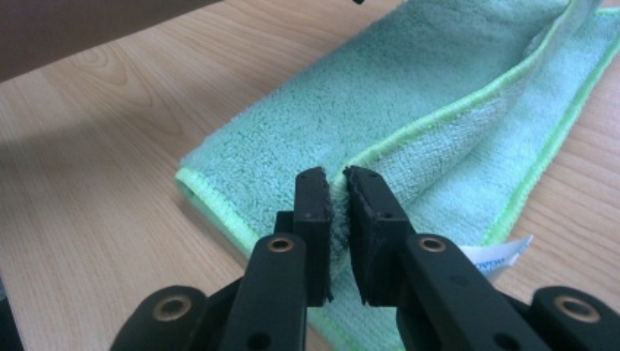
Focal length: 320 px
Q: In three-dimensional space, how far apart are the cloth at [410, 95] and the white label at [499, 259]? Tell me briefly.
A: Straight line: 0.100 meters.
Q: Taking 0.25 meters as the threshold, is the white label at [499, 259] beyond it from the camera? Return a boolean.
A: false
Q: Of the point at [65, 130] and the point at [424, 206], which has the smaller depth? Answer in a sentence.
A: The point at [424, 206] is closer to the camera.
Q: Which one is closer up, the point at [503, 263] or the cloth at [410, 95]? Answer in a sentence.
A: It looks like the point at [503, 263] is nearer.
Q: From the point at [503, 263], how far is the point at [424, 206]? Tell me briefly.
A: About 0.033 meters, straight-line.
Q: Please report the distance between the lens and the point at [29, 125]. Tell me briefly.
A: Approximately 0.202 meters.
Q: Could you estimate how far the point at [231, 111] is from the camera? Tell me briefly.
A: 0.187 meters from the camera.
